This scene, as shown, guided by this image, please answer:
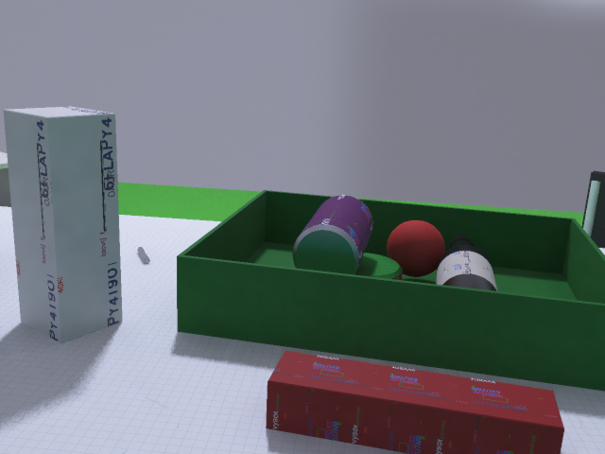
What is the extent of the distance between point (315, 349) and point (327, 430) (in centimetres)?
13.5

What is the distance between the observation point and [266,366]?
53.8cm

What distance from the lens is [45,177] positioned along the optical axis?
52.4 centimetres

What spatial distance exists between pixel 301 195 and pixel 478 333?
37.0cm

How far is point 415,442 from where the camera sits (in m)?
0.426

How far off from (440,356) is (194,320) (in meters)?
0.226

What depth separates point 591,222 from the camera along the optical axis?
83.11 inches

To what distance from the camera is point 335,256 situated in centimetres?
60.6

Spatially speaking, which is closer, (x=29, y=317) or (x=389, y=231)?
(x=29, y=317)

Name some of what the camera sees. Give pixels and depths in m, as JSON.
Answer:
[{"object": "box", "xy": [409, 409], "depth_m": 0.420}]

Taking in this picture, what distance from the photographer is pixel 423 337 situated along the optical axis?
54.5 centimetres

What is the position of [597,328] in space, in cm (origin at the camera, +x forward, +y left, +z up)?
(51.2, -24.0, -8.3)

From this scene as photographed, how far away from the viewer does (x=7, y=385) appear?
49.0 centimetres

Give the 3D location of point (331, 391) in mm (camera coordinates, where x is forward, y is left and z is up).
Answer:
(431, -20, -112)

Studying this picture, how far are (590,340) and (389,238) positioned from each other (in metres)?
0.261

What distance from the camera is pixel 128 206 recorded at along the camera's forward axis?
4723mm

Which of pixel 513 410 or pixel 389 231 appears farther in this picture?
pixel 389 231
